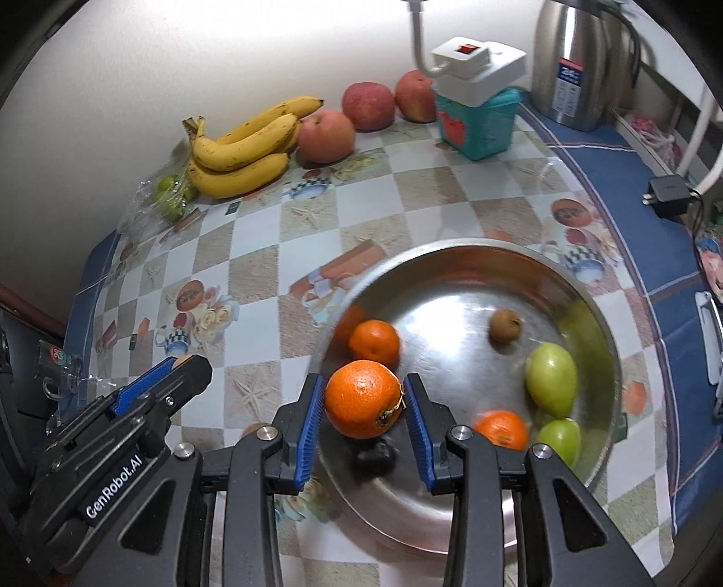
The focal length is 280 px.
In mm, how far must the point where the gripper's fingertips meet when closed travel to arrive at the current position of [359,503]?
97

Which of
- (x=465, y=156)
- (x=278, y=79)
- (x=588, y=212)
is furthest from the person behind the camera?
(x=278, y=79)

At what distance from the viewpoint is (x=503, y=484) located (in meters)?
0.060

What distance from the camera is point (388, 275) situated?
20.5 centimetres

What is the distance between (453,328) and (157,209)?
44.7cm

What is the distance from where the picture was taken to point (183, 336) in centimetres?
27.4

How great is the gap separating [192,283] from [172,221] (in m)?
0.168

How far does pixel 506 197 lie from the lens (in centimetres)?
23.7

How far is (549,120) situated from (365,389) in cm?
45.7

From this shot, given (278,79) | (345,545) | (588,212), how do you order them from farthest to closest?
1. (278,79)
2. (588,212)
3. (345,545)

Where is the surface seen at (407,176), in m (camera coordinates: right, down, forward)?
(0.052, -0.146, 0.274)

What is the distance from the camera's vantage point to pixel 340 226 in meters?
0.268

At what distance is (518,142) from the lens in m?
0.264

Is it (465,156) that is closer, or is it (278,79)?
(465,156)

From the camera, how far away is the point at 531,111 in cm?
28.4

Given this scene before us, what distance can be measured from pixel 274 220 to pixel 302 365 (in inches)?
6.72

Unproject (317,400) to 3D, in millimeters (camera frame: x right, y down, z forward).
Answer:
(-16, 34, 100)

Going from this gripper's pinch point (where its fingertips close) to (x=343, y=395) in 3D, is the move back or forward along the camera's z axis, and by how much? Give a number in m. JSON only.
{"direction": "back", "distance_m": 0.020}

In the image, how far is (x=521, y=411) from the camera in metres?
0.172

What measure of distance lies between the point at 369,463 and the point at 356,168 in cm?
30.1

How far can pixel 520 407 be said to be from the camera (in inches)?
6.82

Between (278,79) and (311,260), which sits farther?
(278,79)

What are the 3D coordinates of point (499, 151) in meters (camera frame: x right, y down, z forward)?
(0.165, -0.189, 0.259)

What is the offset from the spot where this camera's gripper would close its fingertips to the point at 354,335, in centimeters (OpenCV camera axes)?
(-0.5, -1.9, 6.8)

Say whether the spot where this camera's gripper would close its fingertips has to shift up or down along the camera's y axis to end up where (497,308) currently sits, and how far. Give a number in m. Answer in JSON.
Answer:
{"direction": "up", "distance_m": 0.038}

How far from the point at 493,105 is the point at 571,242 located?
0.502 feet

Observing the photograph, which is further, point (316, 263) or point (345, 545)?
point (316, 263)
